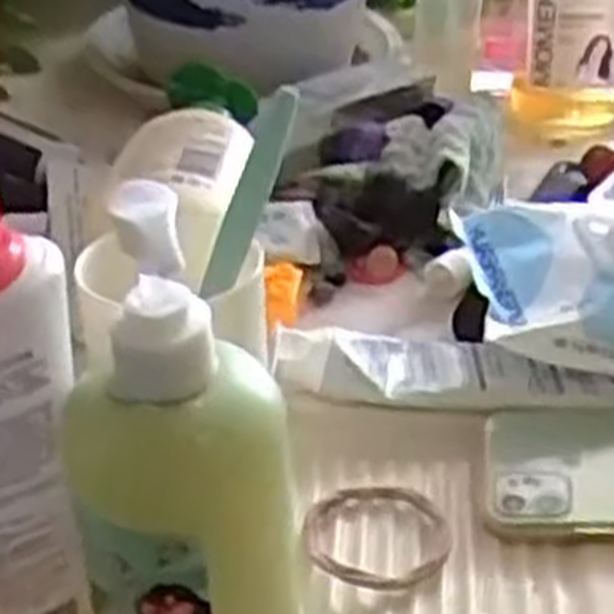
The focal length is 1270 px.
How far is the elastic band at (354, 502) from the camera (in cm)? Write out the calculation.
Edges: (301, 539), (452, 539)
Actual size: about 6.0 cm
Apparent size = 452 - 301 = 151 px
Distance from the camera = focal length * actual size / apparent size = 1270 * 6.0 / 151 = 50.5 cm
